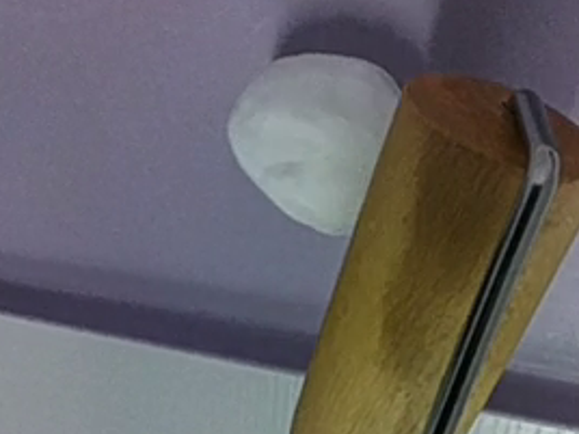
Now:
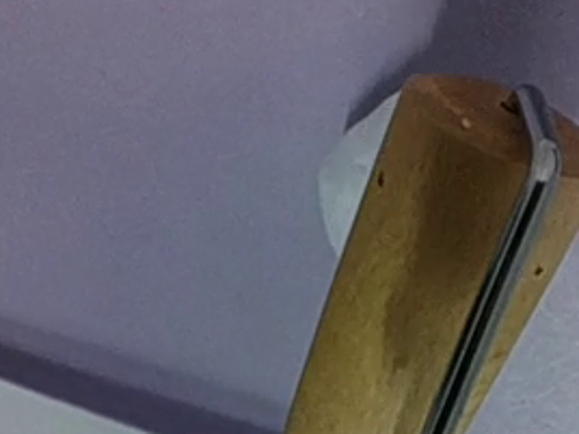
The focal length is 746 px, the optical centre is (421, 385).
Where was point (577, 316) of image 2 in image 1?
hidden
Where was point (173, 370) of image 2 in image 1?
[153, 275]
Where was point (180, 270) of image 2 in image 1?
[155, 173]
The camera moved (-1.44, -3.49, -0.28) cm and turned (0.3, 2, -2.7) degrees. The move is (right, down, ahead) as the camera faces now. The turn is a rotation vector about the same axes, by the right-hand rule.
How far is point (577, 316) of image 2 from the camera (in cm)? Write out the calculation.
Same point in image 1: hidden, so can't triangulate
Estimated depth ≈ 19.8 cm
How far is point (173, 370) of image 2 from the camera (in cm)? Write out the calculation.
Same point in image 1: (153, 275)
Lens distortion: too large to triangulate
Estimated depth ≈ 23.8 cm
